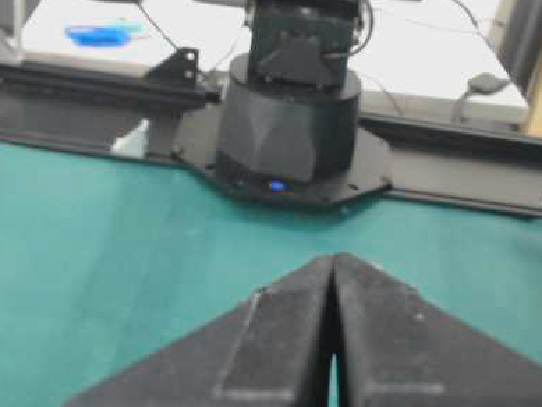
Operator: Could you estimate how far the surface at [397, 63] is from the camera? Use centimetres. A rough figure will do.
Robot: 130
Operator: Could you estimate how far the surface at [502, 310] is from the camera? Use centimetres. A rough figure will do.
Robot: 70
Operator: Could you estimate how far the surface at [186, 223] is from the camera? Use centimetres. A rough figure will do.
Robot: 76
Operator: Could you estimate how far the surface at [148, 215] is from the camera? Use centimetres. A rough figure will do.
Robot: 77
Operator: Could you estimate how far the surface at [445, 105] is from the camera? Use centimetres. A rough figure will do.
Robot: 121
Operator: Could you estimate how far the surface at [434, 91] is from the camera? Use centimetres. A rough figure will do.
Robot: 122
